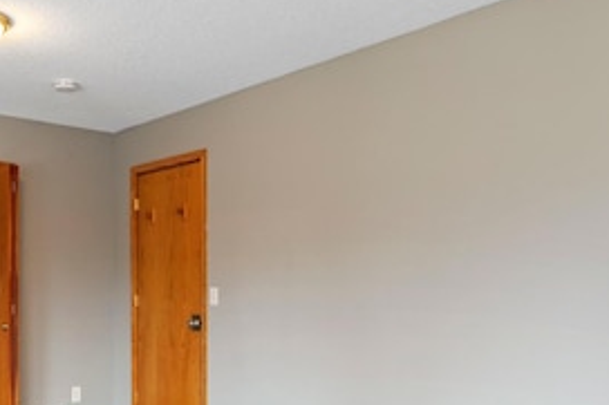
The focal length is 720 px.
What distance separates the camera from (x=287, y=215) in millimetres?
4529

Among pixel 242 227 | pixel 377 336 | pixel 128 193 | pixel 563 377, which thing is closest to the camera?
pixel 563 377

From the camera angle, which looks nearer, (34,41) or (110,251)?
(34,41)

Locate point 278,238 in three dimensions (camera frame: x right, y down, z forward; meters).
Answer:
(-0.18, 0.23, 4.56)

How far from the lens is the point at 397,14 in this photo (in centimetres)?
379

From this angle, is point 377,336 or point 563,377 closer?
point 563,377

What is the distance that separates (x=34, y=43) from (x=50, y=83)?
0.72 metres

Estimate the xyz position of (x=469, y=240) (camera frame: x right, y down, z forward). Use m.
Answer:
(0.77, 0.20, 3.70)

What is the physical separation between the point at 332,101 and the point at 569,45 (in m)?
1.33

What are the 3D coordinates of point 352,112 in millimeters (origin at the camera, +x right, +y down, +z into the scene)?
(241, -488, 4280)

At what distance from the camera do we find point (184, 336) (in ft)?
16.6

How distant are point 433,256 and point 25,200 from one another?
311 centimetres

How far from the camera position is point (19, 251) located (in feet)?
16.6

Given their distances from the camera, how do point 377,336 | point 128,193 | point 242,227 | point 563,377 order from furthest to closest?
point 128,193 → point 242,227 → point 377,336 → point 563,377

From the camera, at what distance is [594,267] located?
3.30 m

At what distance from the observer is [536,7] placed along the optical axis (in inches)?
142

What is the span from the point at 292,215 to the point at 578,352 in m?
1.83

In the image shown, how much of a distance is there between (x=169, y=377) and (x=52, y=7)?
9.28 ft

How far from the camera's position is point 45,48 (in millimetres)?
3898

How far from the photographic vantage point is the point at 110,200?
19.0ft

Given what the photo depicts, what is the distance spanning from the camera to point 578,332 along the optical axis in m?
3.31

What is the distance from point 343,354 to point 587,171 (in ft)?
5.14

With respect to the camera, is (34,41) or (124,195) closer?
(34,41)
